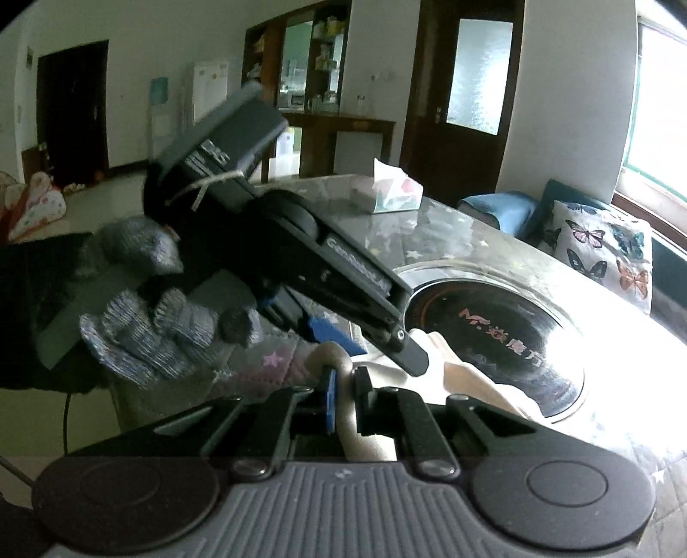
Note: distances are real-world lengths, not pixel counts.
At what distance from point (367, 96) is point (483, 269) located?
2.616m

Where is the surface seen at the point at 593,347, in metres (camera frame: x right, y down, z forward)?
(0.327, 0.064, 0.322)

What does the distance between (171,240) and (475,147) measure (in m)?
2.445

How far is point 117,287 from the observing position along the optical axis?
124mm

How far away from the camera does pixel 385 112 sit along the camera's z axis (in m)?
2.349

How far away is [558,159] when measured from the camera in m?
1.504

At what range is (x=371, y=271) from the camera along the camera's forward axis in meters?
0.162

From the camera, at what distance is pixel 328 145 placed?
9.647ft

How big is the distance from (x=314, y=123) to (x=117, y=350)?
2.699m

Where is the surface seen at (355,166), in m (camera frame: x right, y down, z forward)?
(0.102, -1.234, 2.789)

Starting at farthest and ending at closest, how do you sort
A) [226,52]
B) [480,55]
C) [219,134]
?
[226,52], [480,55], [219,134]

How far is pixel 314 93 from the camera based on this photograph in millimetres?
2858

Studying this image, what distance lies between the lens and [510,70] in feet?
4.859

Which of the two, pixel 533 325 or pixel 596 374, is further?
pixel 533 325

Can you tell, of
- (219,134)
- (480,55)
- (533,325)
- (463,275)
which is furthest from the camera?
(480,55)

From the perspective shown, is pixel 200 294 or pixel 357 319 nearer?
pixel 200 294

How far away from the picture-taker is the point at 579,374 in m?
0.279

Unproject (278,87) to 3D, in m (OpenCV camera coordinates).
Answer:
(-0.944, -2.992, 3.719)

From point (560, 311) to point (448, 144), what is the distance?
7.508 ft

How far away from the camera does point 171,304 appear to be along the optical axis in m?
0.131

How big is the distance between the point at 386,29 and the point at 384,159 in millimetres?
1239

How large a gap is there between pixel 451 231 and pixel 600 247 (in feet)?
3.837

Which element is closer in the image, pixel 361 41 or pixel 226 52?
pixel 361 41
